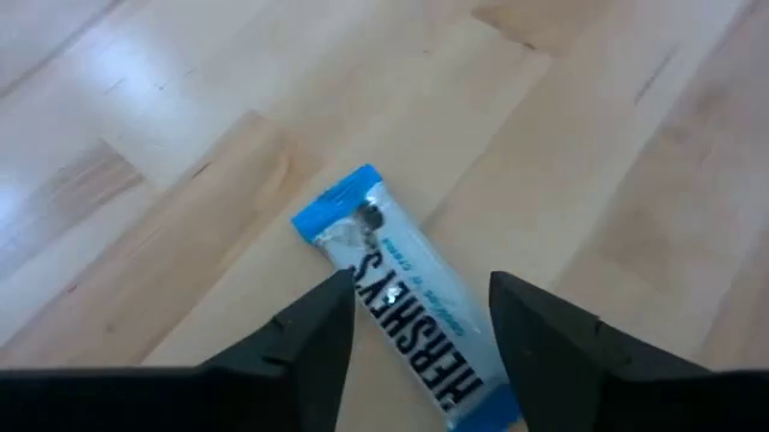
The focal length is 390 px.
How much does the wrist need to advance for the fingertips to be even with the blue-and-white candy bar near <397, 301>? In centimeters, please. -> Approx. 1 centimeter.
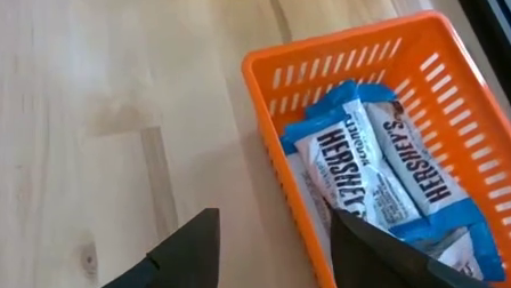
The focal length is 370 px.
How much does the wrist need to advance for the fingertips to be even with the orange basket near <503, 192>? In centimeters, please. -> Approx. 7 centimeters.
